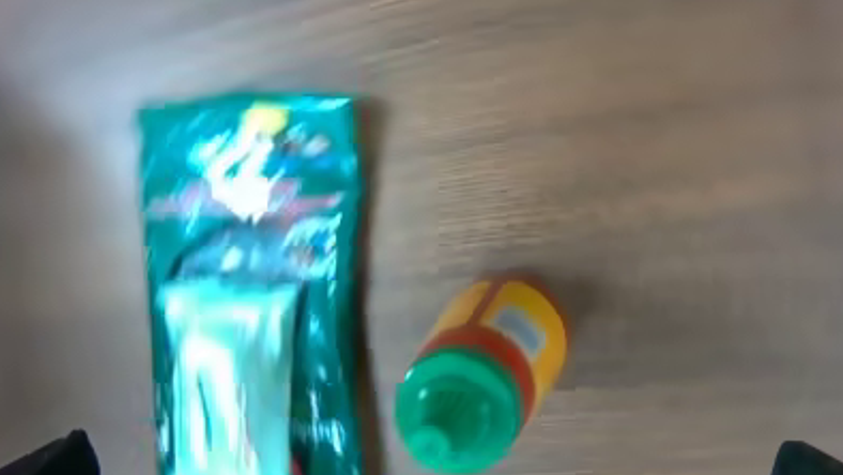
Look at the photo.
If the green lid at (454, 392) tows the packet at (251, 174) behind it, which way is the pair heading in the image, left or right?
Right
If the green lid at (454, 392) were slid straight toward the packet at (251, 174), would it move right or left across the image?
Left
Applying a synthetic depth-of-field filter focused right near the lens, which would lose more detail, the packet at (251, 174) or the green lid at (454, 392)?
The packet
With y measured downward from the top of the image, whose center has the lower y number, the green lid at (454, 392) or the packet at (251, 174)?
The packet
Sorting by position in the frame with the highest in the image listed first, which of the green lid at (454, 392) or the packet at (251, 174) comes first?
The packet
